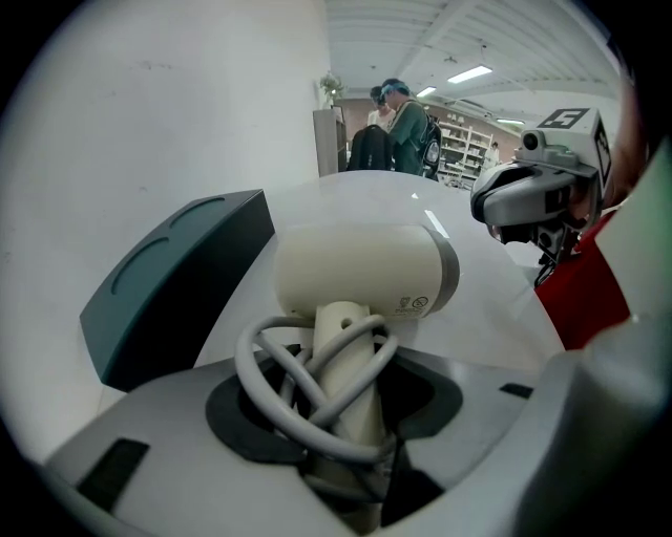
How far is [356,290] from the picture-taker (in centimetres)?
10.4

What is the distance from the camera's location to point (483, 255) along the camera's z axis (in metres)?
0.185

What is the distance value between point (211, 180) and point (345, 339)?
0.350 m

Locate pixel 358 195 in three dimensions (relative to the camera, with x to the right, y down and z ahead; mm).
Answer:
(51, -164, 334)

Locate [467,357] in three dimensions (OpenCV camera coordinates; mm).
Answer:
(110, 74, 99)

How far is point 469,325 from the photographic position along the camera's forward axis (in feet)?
0.387

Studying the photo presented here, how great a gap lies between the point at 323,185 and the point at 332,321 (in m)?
0.403

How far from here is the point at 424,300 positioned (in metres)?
0.107

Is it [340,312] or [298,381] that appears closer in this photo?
[298,381]

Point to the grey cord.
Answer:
(263, 366)

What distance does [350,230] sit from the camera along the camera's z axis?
0.111 metres

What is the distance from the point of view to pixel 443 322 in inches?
4.89

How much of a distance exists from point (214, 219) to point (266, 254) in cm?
7.9

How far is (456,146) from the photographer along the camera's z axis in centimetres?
196.5

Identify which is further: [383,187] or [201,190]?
[383,187]

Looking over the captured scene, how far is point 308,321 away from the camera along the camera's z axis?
0.373ft

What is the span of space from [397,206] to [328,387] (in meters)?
0.316
